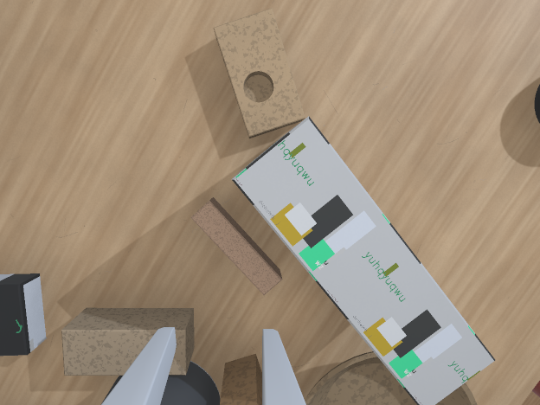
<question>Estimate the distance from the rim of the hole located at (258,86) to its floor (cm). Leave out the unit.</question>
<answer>0.9</answer>
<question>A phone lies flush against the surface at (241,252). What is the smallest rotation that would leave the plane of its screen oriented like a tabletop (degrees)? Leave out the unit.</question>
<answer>0</answer>
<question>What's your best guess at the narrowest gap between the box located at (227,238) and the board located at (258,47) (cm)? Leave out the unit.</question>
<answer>4.2</answer>
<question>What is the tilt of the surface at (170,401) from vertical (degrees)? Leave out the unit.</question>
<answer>0</answer>
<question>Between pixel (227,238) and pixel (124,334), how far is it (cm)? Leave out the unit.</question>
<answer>7.9</answer>
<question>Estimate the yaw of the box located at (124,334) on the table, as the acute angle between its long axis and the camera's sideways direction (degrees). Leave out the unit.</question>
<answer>1</answer>
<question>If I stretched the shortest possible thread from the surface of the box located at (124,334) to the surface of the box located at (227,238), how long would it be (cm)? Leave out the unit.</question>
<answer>4.4</answer>
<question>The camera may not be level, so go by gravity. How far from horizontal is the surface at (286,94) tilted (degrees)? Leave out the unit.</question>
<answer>0</answer>
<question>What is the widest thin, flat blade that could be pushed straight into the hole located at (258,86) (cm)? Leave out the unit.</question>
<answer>1.7</answer>
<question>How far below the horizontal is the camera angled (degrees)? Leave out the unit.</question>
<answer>82</answer>
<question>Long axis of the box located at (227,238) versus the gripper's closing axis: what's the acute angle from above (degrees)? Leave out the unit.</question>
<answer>47</answer>
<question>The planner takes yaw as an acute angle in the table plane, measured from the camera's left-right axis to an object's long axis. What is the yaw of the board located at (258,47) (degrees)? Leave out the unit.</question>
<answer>72</answer>
